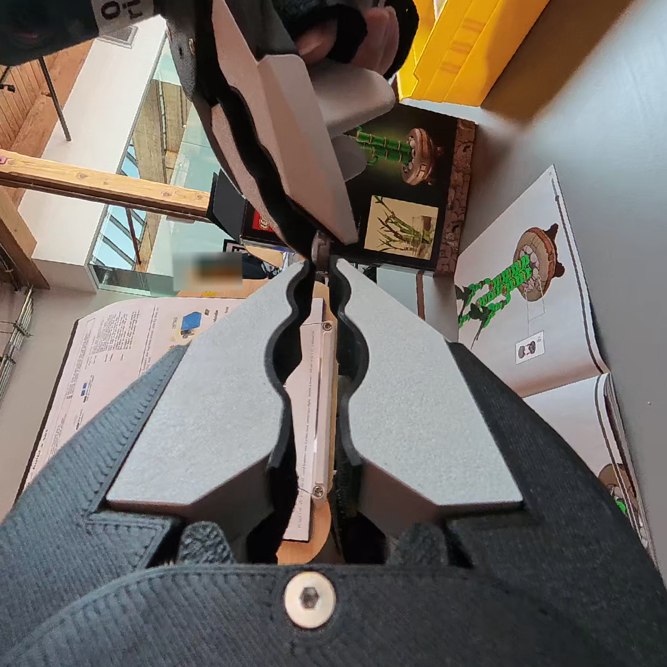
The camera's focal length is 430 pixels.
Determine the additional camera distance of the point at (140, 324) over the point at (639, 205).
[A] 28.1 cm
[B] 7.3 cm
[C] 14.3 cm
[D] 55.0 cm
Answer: [A] 28.1 cm
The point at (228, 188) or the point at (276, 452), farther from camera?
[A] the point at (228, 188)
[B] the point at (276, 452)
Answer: [A] the point at (228, 188)
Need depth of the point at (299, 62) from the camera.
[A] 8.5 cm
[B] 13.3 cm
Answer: [B] 13.3 cm
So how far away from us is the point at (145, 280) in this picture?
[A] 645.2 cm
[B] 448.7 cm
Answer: [B] 448.7 cm
